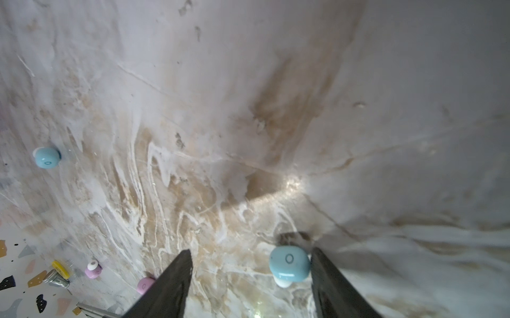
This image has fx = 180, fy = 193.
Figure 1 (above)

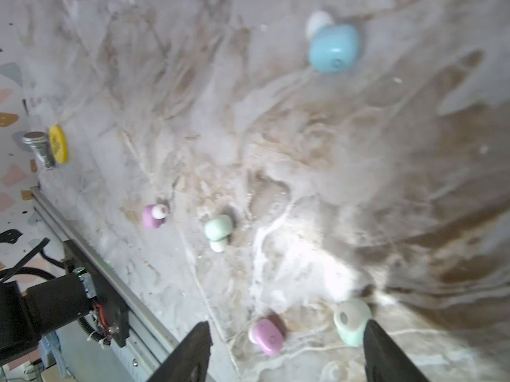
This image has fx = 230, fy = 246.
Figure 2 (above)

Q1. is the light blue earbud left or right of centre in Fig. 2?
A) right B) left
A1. A

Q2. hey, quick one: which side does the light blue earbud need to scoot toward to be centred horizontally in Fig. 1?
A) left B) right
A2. B

